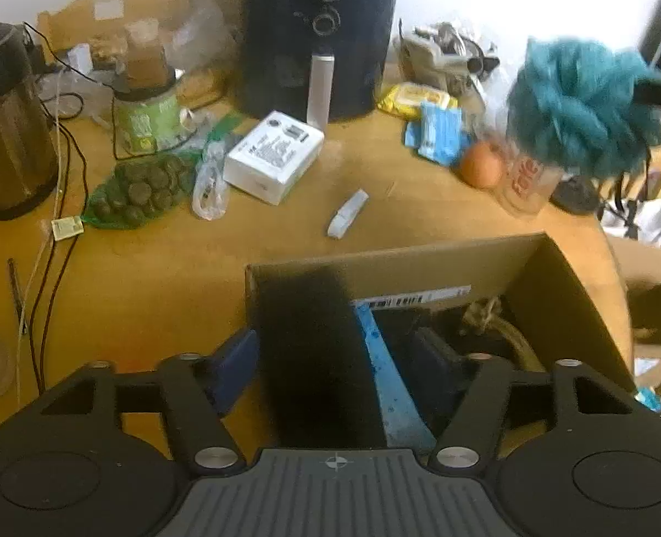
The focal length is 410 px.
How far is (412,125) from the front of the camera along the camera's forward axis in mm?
688

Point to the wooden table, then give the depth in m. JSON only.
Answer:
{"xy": [147, 261], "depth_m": 0.461}

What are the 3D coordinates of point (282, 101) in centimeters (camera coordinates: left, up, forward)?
(7.9, 27.0, 62.1)

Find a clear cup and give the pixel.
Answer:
[532, 179]

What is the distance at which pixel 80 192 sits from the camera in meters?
0.514

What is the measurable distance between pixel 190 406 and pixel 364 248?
1.493ft

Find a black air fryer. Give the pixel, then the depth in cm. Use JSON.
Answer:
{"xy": [320, 42], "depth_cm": 53.2}

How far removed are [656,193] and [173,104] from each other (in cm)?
109.1

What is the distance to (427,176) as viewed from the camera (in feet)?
2.049

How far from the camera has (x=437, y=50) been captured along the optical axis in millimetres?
624

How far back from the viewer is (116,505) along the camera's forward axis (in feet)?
0.149

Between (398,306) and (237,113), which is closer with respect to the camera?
(398,306)

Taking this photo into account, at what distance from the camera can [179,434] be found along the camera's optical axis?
0.065 m

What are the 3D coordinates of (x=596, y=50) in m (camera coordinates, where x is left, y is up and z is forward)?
(-0.191, 0.152, 0.214)

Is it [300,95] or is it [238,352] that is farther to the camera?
[300,95]

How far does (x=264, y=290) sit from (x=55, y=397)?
19.7 cm

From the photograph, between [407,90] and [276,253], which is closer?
[276,253]

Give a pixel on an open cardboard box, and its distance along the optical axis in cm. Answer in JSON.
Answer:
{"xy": [559, 294], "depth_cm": 32.0}

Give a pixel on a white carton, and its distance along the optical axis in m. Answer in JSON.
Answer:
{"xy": [273, 157], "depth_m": 0.521}

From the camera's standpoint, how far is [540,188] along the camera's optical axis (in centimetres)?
54.4

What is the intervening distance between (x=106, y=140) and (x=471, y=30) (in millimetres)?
778

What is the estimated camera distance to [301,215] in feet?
1.770
